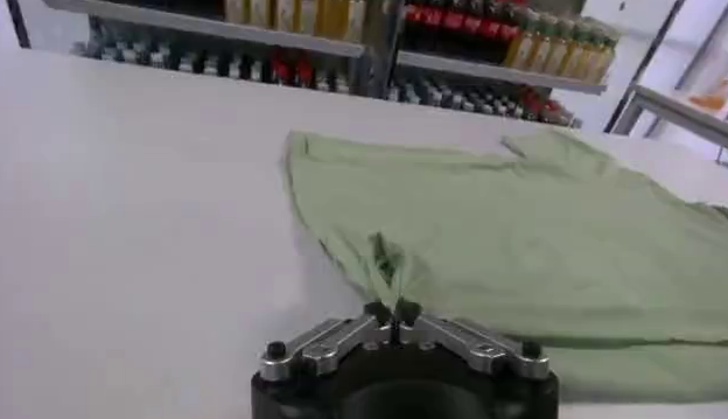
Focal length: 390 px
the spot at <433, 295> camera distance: 26.7 cm
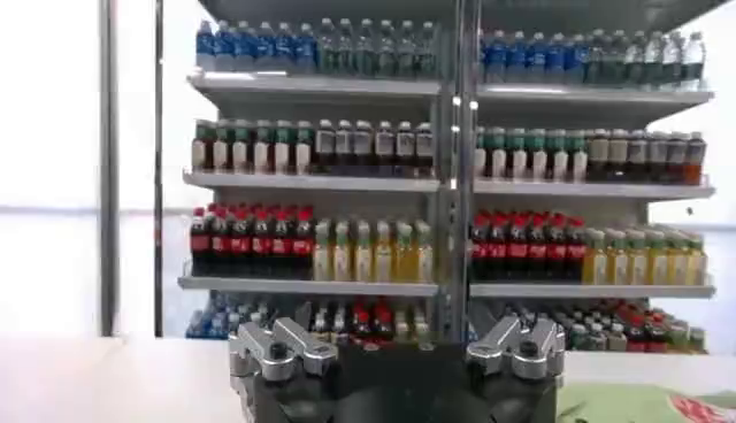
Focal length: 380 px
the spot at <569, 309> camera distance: 153.8 cm
